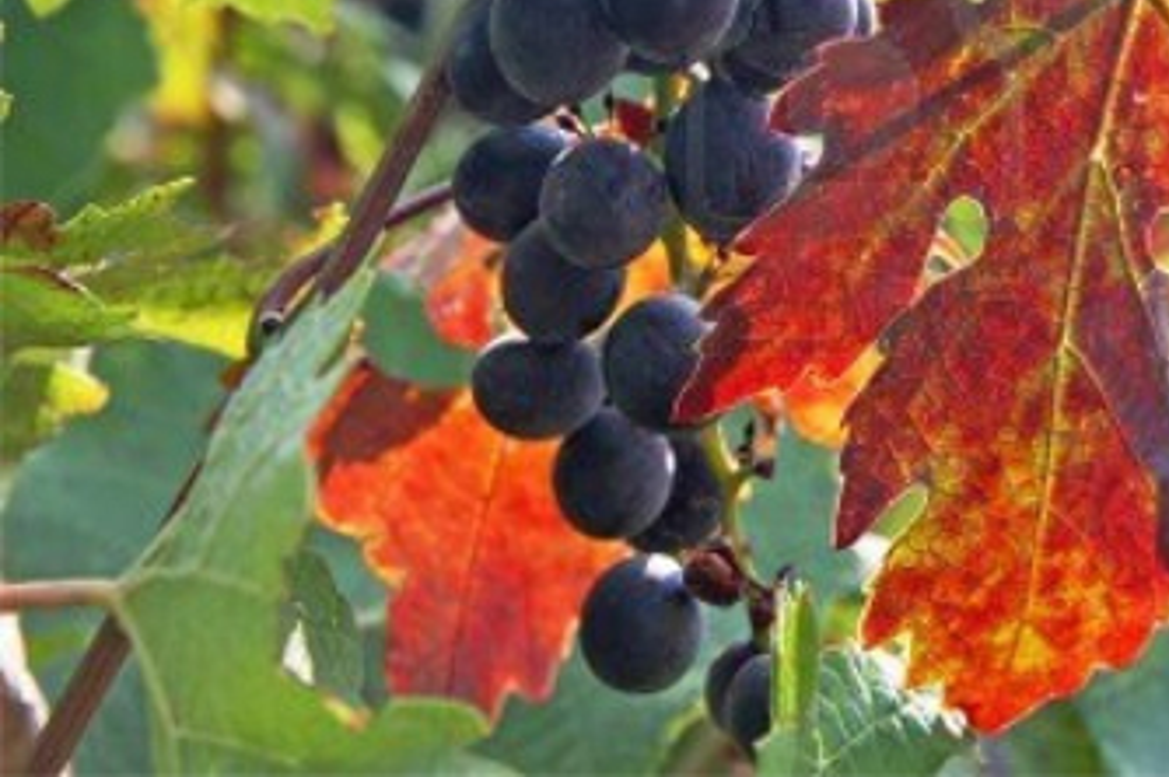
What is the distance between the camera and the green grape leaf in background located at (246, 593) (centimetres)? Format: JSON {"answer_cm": 35.6}
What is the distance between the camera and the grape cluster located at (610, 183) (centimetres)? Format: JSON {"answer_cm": 41.3}
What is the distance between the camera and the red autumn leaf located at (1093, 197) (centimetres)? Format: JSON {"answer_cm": 42.3}
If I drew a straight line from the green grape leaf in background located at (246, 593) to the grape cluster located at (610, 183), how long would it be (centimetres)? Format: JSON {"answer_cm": 7.3}
